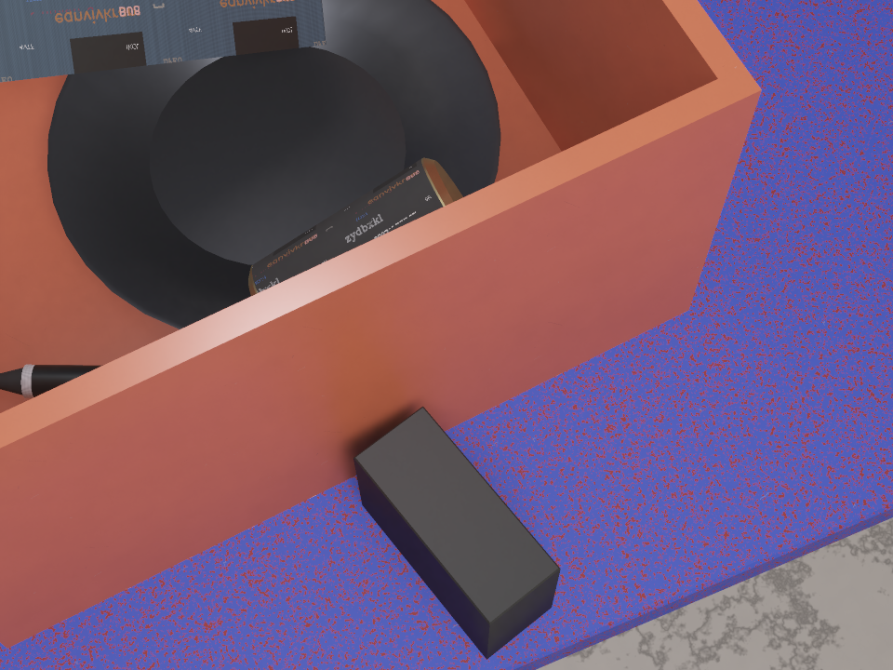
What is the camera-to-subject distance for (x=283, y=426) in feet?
2.29

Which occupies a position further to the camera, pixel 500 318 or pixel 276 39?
pixel 276 39

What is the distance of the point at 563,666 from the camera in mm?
1562

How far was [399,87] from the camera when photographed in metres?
0.89

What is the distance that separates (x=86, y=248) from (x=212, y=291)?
73mm

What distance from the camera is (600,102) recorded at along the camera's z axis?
30.96 inches

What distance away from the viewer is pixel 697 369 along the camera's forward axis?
2.717 feet

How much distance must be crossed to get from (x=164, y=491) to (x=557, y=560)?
0.21m

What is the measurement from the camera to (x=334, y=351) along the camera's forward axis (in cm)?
65.5

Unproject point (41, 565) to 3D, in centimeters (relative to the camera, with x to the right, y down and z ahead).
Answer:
(-18.5, 10.5, 69.8)

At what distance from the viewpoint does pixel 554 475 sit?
80.4 cm

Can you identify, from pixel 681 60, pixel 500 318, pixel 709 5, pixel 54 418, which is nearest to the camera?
pixel 54 418

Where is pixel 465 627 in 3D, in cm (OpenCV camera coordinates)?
(0.9, 14.5, 75.9)

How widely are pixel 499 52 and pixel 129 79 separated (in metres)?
0.22

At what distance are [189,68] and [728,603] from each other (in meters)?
0.93

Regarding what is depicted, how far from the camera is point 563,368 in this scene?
0.82 metres

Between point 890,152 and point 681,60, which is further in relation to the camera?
point 890,152
